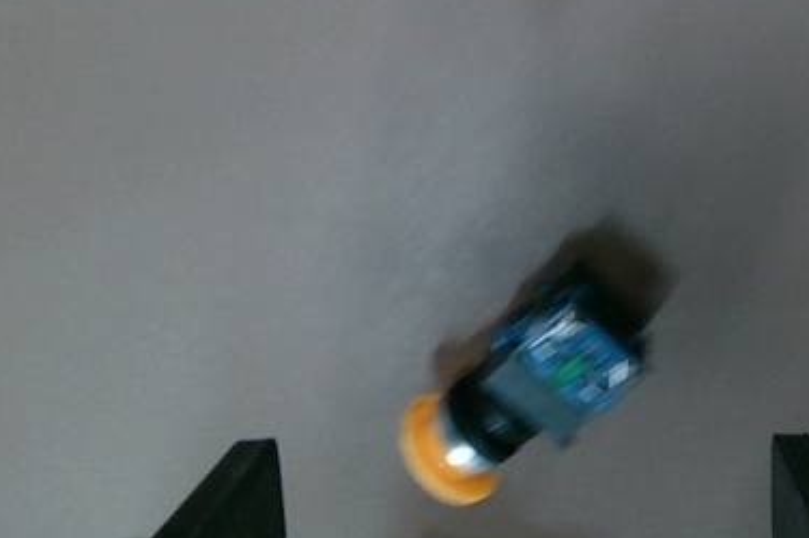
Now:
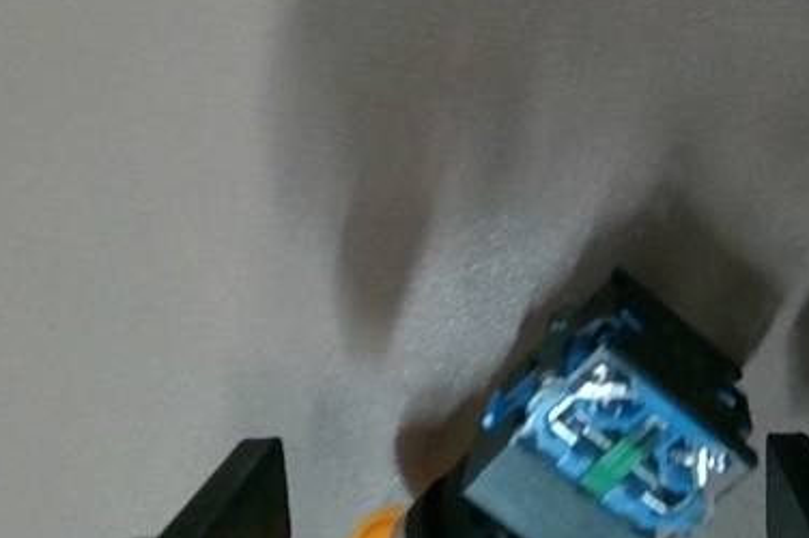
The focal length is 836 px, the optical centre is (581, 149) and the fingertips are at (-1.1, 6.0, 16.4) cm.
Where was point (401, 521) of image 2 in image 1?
[440, 399]
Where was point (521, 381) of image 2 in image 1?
[518, 321]
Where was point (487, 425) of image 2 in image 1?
[494, 348]
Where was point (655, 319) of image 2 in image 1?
[600, 289]
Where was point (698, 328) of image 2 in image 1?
[626, 292]
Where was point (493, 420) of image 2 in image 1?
[499, 345]
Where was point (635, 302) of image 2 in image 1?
[589, 279]
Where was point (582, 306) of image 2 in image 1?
[557, 279]
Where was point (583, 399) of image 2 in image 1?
[555, 334]
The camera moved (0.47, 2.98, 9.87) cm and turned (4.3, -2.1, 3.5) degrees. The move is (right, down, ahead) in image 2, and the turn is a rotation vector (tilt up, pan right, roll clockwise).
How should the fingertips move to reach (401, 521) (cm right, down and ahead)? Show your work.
Same point in image 1: (440, 399)
Lens distortion: small
With the camera's turn undone = (440, 399) rotated by (-4.3, 2.1, -3.5) degrees = (486, 475)
Parallax in x = 486 - 401 = 85 px
Pixels from centre = 486 - 581 = -95 px
Depth = (focal length × move right - pixels from centre × move ahead) / parallax = (836 × 0.47 - (-95) × 9.87) / 85 = (392.92 - (-937.65)) / 85 = 1330.57 / 85 = 15.7 cm
Right of the camera = (x - centre x) × depth / focal length = (401 - 581) × 15.7 / 836 = -3.4 cm
Down from the camera = (y - centre y) × depth / focal length = (521 - 149) × 15.7 / 836 = 7.0 cm
From the fingertips = (right, down, depth) - fingertips = (-3.4, 7.0, 15.7) - (-1.1, 6.0, 16.4) = (-2.3, 1.0, -0.7) cm
If I closed now, would that point be between the fingertips? maybe
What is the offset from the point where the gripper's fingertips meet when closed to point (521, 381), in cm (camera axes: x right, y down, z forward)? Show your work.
Same point in image 1: (518, 321)
Lens distortion: small
With the camera's turn undone = (518, 321) rotated by (-4.3, 2.1, -3.5) degrees = (561, 390)
Parallax in x = 561 - 521 = 40 px
Pixels from centre = 561 - 581 = -20 px
Depth = (focal length × move right - pixels from centre × move ahead) / parallax = (836 × 0.47 - (-20) × 9.87) / 40 = (392.92 - (-197.4)) / 40 = 590.32 / 40 = 14.8 cm
Right of the camera = (x - centre x) × depth / focal length = (521 - 581) × 14.8 / 836 = -1.1 cm
Down from the camera = (y - centre y) × depth / focal length = (381 - 149) × 14.8 / 836 = 4.1 cm
From the fingertips = (right, down, depth) - fingertips = (-1.1, 4.1, 14.8) - (-1.1, 6.0, 16.4) = (0.0, -1.9, -1.6) cm
If I closed now, would that point be between the fingertips? no
